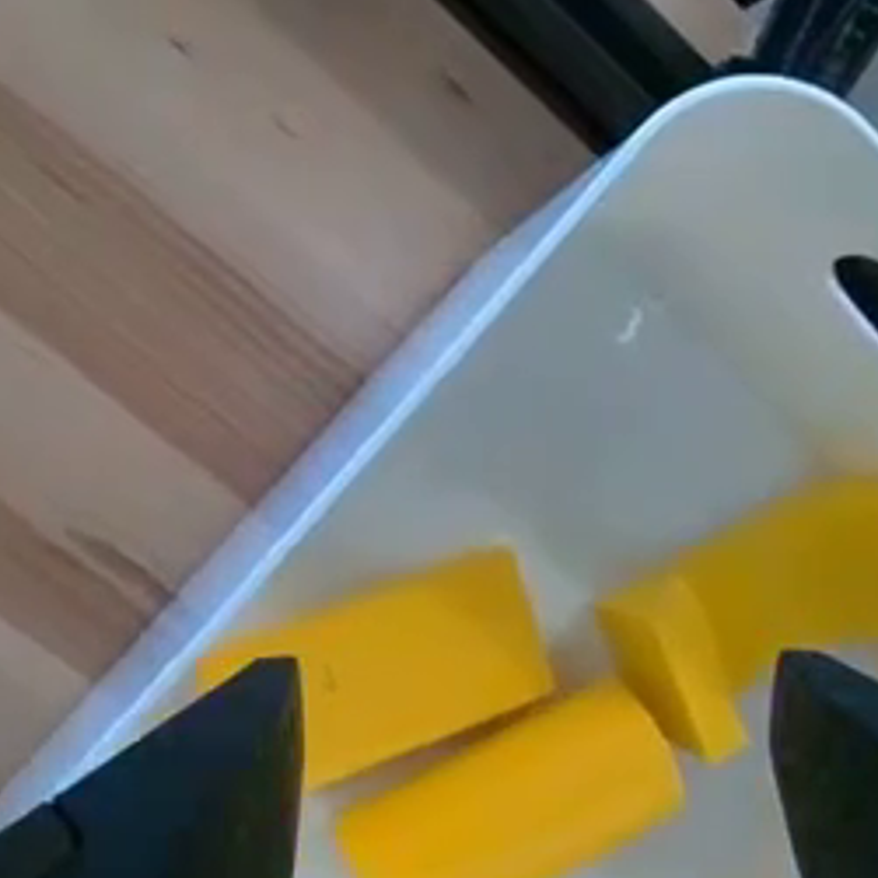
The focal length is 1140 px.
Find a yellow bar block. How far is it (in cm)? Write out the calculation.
Position in the image: (425, 659)
Edges: (349, 599), (405, 750)
Apparent span = sqrt((405 - 349)^2 + (750 - 599)^2) = 161 px
Physical span ≈ 3.0 cm
Distance from the camera = focal length * physical span / apparent span = 1140 * 3.0 / 161 = 21.2 cm
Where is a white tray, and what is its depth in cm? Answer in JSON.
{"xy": [641, 376], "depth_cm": 23.1}
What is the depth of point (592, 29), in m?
0.210
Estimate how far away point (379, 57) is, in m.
0.219
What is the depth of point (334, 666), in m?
0.210
